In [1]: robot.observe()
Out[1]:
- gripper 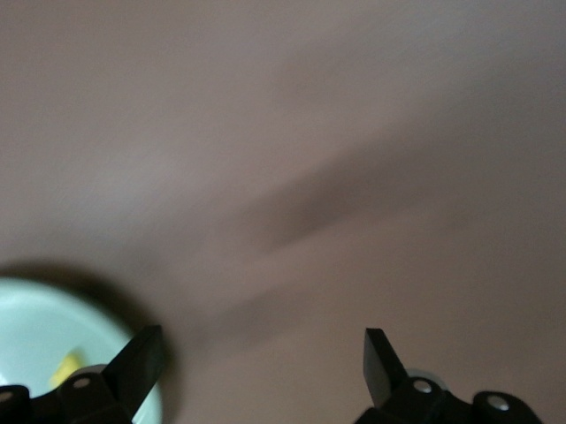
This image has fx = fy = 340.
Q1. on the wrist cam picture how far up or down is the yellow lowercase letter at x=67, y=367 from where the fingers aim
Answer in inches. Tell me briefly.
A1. Offset is 2.5 inches down.

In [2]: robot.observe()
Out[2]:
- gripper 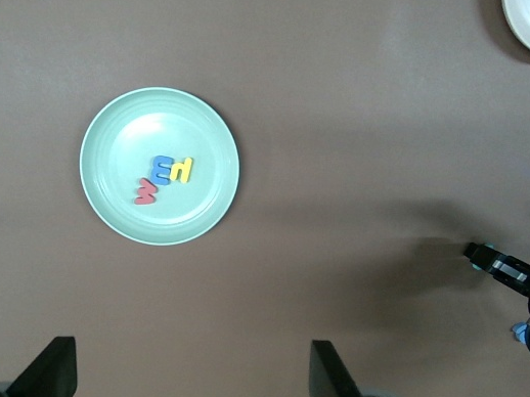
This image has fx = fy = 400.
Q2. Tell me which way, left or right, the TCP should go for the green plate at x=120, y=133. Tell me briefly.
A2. Left!

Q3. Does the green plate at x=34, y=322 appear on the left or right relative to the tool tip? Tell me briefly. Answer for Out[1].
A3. left

